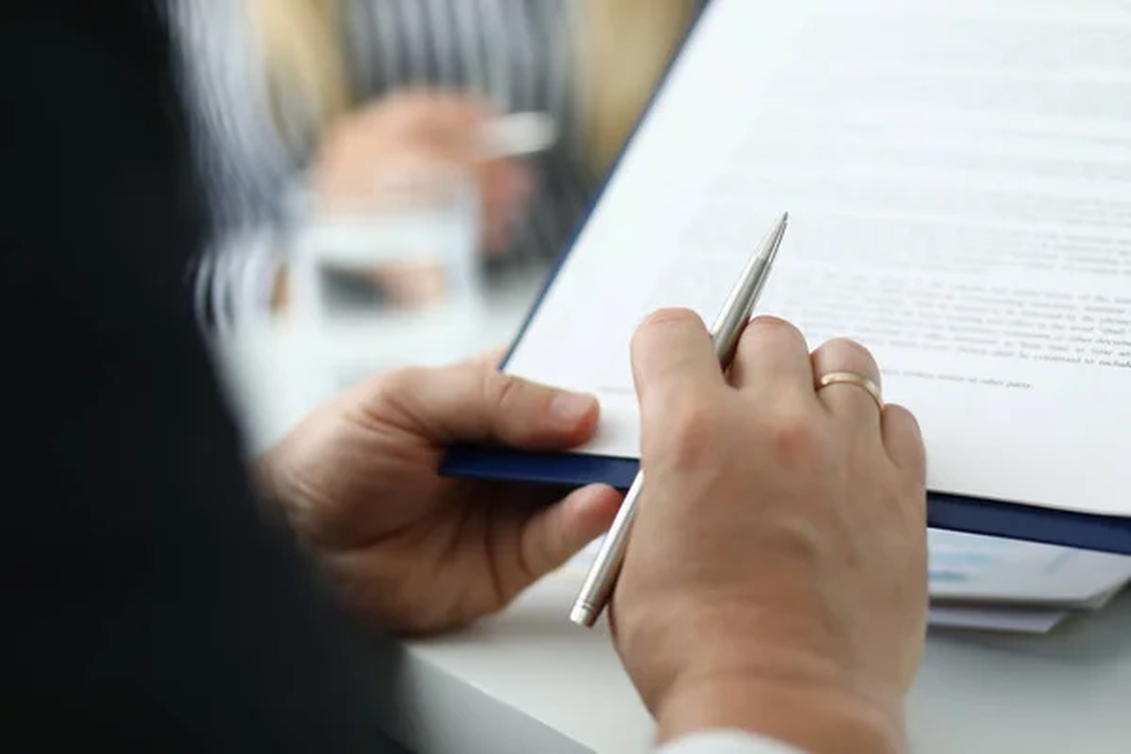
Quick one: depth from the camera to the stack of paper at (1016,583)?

about 0.792 m

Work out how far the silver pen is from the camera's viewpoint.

about 0.696 m

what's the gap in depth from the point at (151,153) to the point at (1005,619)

about 0.258 m

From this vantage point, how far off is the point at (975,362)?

about 0.732 m

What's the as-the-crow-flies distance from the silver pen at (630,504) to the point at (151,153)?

about 0.227 m

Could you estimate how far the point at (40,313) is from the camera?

about 0.515 m

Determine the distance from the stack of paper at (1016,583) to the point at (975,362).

about 0.101 m

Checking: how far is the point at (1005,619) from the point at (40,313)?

about 0.393 m

